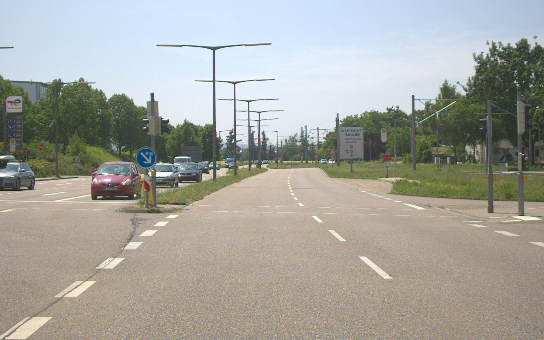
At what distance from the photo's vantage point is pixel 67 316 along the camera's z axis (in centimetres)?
960

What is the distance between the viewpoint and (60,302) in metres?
10.5

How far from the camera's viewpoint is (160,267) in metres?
14.1

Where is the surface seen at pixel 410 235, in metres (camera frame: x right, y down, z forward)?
(2.91, 1.42, 20.05)

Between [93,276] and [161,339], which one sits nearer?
[161,339]

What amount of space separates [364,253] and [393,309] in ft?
19.9

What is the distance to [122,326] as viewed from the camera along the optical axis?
29.5ft

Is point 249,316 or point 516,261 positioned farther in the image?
point 516,261

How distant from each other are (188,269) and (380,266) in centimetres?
282

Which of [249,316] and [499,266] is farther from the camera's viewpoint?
[499,266]

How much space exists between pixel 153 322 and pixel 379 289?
354 cm

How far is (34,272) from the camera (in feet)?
43.3

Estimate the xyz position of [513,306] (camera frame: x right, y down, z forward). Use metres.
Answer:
(2.60, 1.49, 10.37)

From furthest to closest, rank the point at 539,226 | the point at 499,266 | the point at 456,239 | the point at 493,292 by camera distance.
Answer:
the point at 539,226 > the point at 456,239 > the point at 499,266 > the point at 493,292

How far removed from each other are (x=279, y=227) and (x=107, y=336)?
13.7m

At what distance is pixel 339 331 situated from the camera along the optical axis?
8834mm

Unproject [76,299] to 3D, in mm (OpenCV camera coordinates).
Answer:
(-2127, 1450, 10675)

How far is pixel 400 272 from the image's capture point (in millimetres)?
13409

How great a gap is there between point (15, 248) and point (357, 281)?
7.06 m

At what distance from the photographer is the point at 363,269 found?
13772 millimetres

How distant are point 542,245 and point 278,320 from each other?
33.9ft

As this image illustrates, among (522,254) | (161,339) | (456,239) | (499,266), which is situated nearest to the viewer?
(161,339)

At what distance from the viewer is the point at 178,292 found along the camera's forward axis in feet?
37.0
